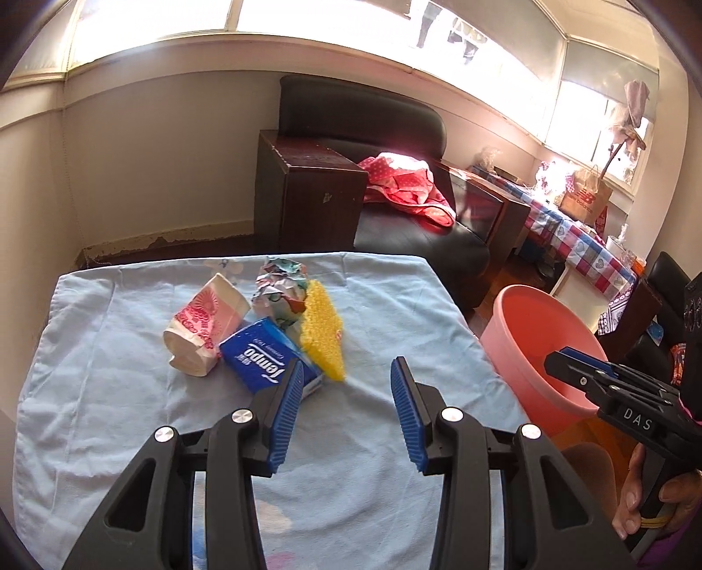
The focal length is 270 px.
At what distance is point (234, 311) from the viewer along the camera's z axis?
9.38 inches

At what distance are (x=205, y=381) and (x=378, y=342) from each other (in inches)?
6.70

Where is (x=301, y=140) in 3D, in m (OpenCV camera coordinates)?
(-0.159, -0.531, 0.793)

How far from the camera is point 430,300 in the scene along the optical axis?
0.329 metres

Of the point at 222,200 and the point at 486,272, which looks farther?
the point at 222,200

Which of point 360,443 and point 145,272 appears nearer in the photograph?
point 360,443

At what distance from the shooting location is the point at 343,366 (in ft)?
0.737

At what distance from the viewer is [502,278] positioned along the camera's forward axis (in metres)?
1.474

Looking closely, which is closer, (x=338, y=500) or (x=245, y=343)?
(x=338, y=500)

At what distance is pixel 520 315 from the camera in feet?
1.209

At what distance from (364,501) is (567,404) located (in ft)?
0.706

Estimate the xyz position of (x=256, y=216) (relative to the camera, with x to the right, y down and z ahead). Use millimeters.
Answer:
(-416, -368, 1133)

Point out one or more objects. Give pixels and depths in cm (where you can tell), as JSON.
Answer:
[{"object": "crushed pink-and-white paper carton", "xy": [204, 325], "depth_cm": 20.6}, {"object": "yellow sponge", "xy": [322, 330], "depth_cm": 21.5}, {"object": "blue Tempo tissue pack", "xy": [263, 355], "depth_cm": 20.0}, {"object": "crumpled paper ball", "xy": [281, 284], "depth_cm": 24.6}, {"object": "light blue cloth", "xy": [131, 438]}, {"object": "checked-cloth table", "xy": [579, 246]}]

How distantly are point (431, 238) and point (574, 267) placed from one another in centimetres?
101.1

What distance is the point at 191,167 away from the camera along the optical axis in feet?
3.036

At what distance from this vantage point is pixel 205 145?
890mm

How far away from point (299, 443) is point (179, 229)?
4.227ft

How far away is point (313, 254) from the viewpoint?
13.25 inches
